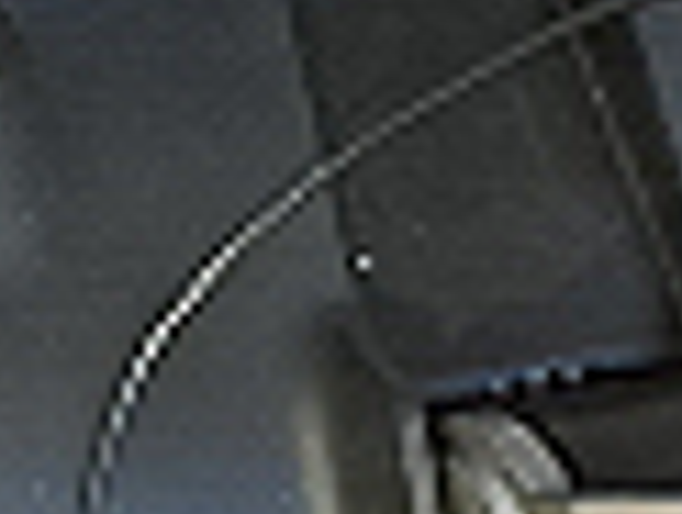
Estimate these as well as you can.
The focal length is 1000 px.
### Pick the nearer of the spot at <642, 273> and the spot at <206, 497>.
the spot at <206, 497>

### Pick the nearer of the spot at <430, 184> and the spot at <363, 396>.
the spot at <363, 396>

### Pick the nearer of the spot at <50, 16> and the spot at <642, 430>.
the spot at <642, 430>

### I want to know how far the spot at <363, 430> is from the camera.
around 41.3 cm

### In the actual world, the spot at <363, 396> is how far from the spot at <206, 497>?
around 7.6 cm

